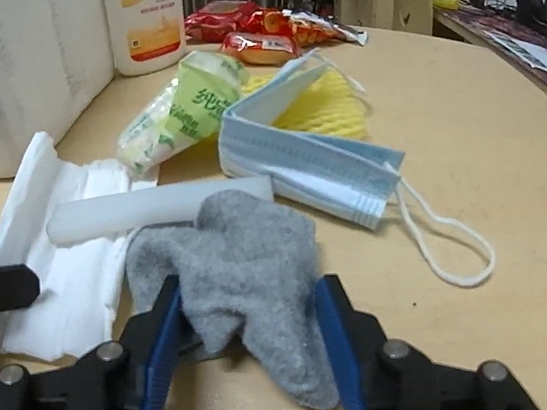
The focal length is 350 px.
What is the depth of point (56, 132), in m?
0.216
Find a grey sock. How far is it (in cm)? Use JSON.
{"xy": [245, 265], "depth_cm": 10.7}
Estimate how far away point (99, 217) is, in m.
0.147
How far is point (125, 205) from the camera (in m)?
0.149
